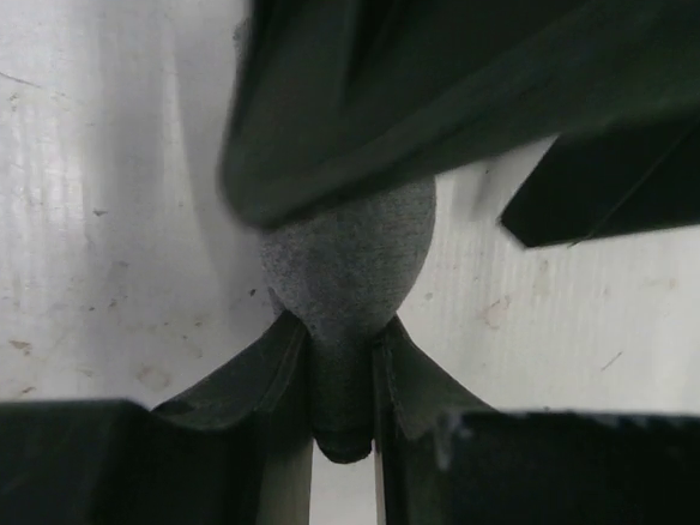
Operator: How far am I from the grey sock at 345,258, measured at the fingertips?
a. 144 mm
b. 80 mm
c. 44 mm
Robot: c
